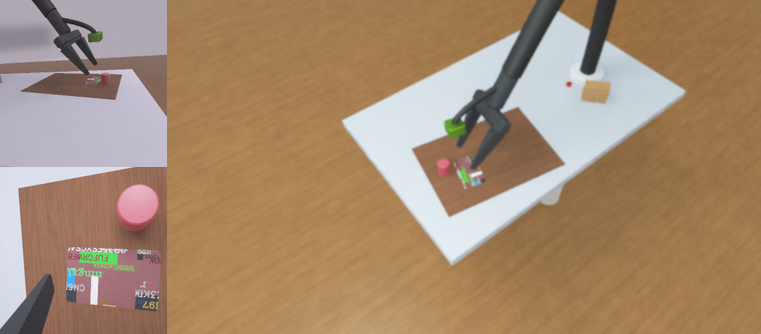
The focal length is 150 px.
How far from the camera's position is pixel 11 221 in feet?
0.554

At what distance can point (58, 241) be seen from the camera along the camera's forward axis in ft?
0.498

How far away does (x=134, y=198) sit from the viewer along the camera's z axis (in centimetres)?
9.7

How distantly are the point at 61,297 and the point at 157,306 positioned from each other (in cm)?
9.1

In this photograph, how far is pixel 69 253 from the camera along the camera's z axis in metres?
0.148

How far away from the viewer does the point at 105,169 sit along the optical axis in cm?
14.0

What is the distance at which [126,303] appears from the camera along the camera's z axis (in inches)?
5.20

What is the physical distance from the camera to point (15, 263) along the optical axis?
0.168 meters

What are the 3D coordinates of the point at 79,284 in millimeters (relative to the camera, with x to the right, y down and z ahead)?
(-4, 33, 145)

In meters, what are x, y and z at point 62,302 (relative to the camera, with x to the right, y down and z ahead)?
(-0.021, 0.053, 0.150)

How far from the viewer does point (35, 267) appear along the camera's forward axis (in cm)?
15.9

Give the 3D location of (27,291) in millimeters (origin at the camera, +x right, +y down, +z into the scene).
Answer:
(-58, 44, 161)

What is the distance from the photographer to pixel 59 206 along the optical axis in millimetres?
152
